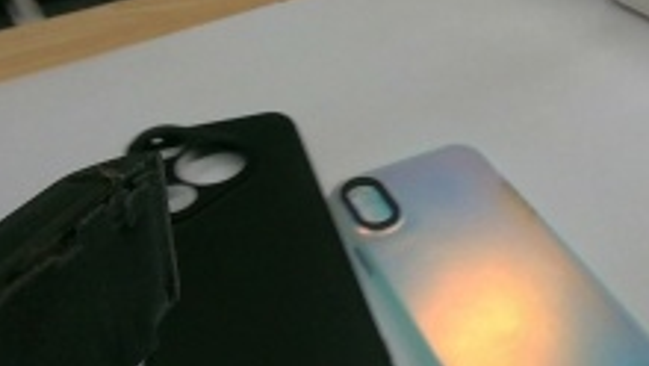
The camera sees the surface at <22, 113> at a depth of 34.1cm.
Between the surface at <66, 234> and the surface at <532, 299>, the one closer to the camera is the surface at <66, 234>.
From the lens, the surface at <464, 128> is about 31.7cm away.
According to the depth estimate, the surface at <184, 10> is 45.9cm from the camera.
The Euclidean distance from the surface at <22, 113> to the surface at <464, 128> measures 21.9cm.
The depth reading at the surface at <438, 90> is 34.2cm.
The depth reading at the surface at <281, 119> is 31.1cm.
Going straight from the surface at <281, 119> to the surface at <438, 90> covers 8.9cm.
